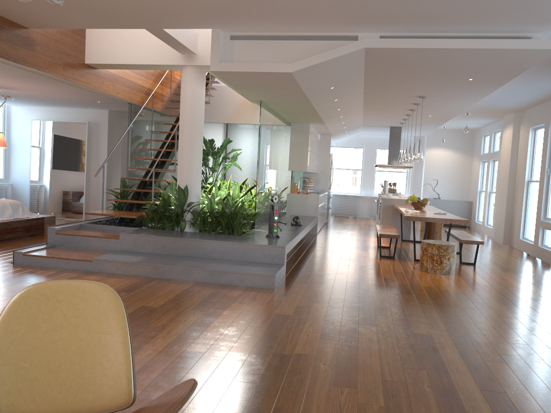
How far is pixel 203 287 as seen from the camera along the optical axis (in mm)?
4917

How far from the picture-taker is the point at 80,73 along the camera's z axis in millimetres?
6462

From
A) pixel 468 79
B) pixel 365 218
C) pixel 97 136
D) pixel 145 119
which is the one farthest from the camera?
pixel 365 218

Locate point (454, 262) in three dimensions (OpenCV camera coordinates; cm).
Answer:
(239, 75, 637)

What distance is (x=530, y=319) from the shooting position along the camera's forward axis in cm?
441

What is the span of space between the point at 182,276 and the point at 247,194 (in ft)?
9.89

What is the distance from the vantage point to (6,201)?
24.7ft

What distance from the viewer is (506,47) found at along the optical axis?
4566 millimetres

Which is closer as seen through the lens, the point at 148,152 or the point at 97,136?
the point at 148,152

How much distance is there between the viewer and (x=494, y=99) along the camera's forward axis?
329 inches

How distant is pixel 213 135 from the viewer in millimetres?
10806

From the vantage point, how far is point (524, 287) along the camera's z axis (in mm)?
5789

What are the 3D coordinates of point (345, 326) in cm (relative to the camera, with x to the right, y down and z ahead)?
(57, 98, 391)

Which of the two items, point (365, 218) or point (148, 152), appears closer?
point (148, 152)

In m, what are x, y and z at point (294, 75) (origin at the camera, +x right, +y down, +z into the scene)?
(0.20, -1.40, 5.10)

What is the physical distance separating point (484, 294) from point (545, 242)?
3.69 m

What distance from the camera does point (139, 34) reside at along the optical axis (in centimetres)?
638

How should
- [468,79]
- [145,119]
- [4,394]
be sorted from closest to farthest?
[4,394], [468,79], [145,119]

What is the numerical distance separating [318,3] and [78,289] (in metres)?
3.26

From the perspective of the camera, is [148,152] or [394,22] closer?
[394,22]

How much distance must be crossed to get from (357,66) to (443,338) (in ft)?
10.6

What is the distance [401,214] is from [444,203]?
444 cm

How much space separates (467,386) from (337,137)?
427 inches
